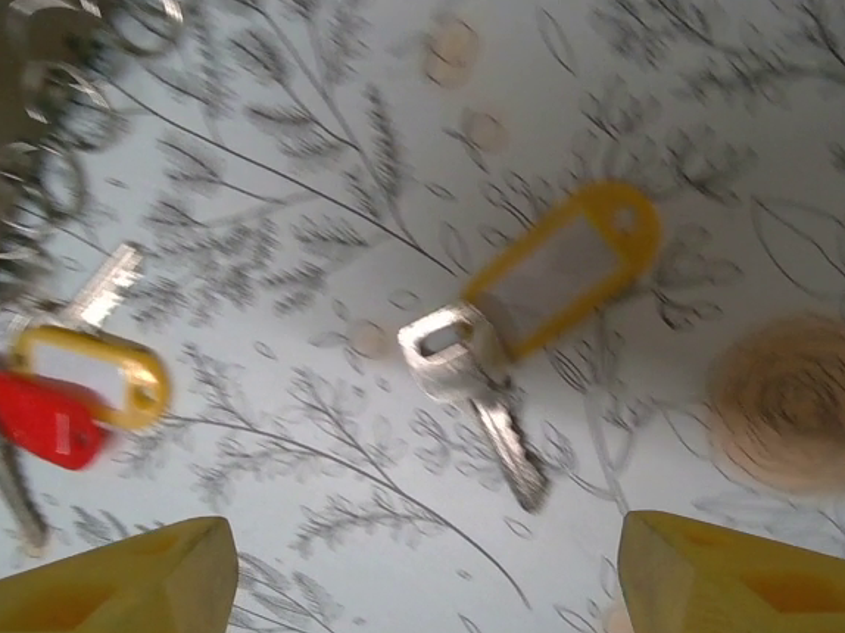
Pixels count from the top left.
Q1. To touch the silver key near <454, 355> and then the red-tagged key near <44, 418>, should the gripper travel to the right or left?
A1. left

Q2. If you faced the camera, which of your ears, left or right, would be farther from the red-tagged key near <44, 418>?
A2. left

